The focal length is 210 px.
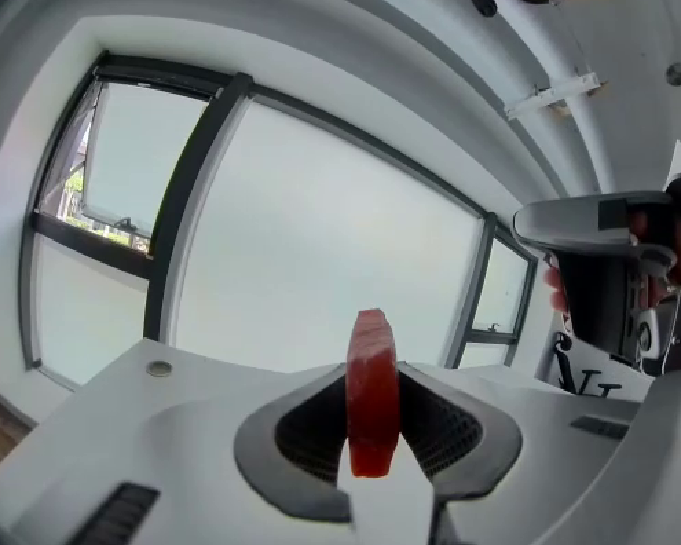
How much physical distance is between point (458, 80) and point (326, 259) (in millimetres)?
999

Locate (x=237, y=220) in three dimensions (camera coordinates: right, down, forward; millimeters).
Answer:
(-436, -211, 831)

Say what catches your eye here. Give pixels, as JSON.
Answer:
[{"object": "meat", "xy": [373, 347]}]

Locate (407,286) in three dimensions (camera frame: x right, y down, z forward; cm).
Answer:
(37.8, 8.4, 112.7)

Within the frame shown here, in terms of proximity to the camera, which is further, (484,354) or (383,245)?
(484,354)

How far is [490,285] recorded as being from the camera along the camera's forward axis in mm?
1311

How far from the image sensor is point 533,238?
101 mm

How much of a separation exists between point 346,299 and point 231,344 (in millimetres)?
570

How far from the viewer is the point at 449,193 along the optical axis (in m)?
1.065

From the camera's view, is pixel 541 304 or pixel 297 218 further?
pixel 541 304

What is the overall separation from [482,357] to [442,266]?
0.926m

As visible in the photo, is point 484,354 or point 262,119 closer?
point 262,119

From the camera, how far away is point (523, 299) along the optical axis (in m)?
1.477

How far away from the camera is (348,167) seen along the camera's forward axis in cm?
93.7

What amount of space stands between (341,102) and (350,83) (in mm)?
122

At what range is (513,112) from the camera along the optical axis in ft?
1.797

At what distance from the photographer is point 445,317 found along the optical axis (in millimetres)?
1257

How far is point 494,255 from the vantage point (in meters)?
1.280
